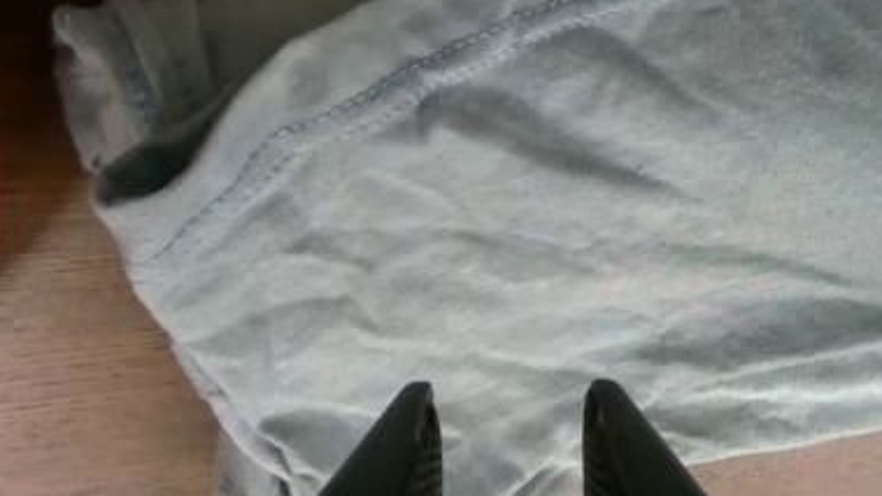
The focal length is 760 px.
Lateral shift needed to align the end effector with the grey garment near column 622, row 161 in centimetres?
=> 2.6 to the right
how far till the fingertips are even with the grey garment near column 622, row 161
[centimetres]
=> 9.4
